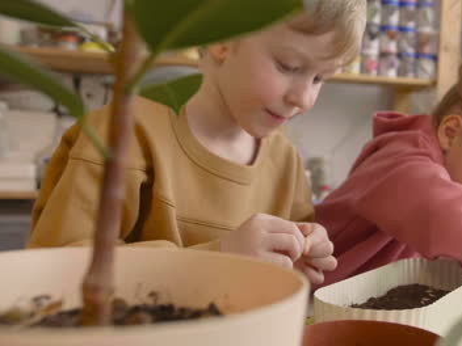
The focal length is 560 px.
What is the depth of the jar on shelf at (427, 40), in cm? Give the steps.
Opposite edges: (428, 26), (428, 53)
Real span ≈ 10.9 cm
Apparent span = 53 − 26 = 27 px
Depth = focal length × real span ÷ apparent span = 560 × 10.9 ÷ 27 = 226.1 cm
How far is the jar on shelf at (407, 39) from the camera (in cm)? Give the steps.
Opposite edges: (407, 26), (407, 52)
Real span ≈ 10.7 cm
Apparent span = 52 − 26 = 26 px
Depth = focal length × real span ÷ apparent span = 560 × 10.7 ÷ 26 = 230.5 cm
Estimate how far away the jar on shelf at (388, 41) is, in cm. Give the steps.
Opposite edges: (390, 25), (389, 53)
Real span ≈ 11.4 cm
Apparent span = √((390 − 389)² + (53 − 25)²) = 28 px
Depth = focal length × real span ÷ apparent span = 560 × 11.4 ÷ 28 = 228.0 cm
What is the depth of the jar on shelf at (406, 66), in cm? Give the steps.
Opposite edges: (406, 52), (407, 77)
Real span ≈ 10.0 cm
Apparent span = √((407 − 406)² + (77 − 52)²) = 25 px
Depth = focal length × real span ÷ apparent span = 560 × 10.0 ÷ 25 = 224.0 cm
